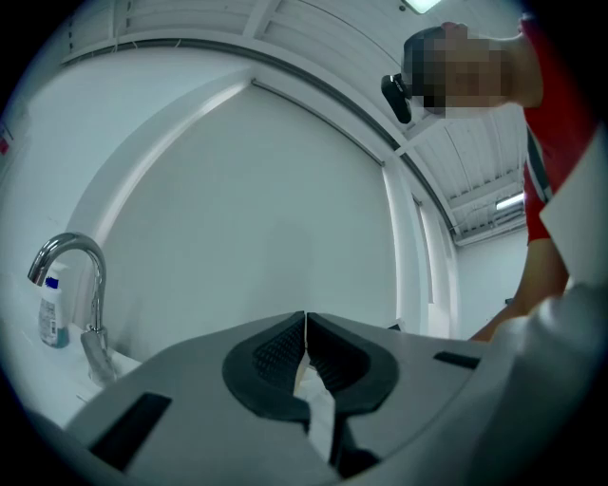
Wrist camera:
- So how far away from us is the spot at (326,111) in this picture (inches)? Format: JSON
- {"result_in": 38.5}
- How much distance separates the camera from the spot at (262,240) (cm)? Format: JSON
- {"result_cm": 52.1}
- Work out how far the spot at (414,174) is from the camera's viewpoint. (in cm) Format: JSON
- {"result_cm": 147.4}
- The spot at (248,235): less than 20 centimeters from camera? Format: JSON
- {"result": false}
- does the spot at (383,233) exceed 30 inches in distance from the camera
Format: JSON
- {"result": true}
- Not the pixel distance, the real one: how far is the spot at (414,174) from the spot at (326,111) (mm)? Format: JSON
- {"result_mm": 1347}
